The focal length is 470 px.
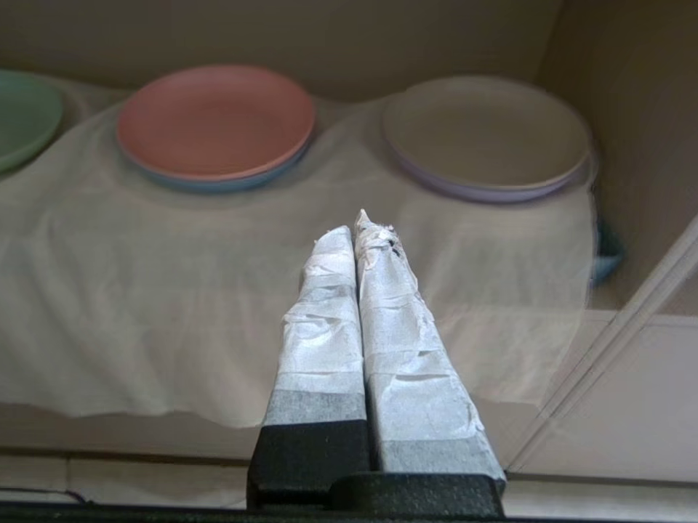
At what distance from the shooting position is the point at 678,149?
0.400 m

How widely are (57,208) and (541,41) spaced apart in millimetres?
594

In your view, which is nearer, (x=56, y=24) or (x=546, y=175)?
(x=546, y=175)

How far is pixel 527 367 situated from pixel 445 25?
1.387ft

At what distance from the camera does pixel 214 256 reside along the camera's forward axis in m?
0.403

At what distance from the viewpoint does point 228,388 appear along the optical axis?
0.490 metres

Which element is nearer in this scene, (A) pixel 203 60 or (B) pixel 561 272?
(B) pixel 561 272

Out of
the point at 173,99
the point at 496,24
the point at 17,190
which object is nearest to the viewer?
the point at 17,190

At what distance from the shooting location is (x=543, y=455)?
675 millimetres

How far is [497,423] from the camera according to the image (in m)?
0.612

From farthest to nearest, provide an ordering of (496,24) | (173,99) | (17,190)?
(496,24), (173,99), (17,190)

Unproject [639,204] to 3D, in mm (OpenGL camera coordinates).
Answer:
(263, 52, -442)

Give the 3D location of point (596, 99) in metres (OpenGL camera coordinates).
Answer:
(0.258, 0.170, -0.507)

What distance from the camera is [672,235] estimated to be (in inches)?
16.04

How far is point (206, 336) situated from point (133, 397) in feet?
0.459

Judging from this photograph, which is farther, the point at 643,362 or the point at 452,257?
the point at 643,362

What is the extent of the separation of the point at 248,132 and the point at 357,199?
0.474ft

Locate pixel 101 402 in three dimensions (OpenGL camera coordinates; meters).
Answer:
(-0.285, -0.162, -0.515)

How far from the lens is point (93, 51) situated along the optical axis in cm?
59.3

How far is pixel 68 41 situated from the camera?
22.95 inches

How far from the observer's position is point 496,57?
24.56 inches

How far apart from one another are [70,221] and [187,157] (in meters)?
0.122

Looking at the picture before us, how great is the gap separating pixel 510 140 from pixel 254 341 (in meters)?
0.328
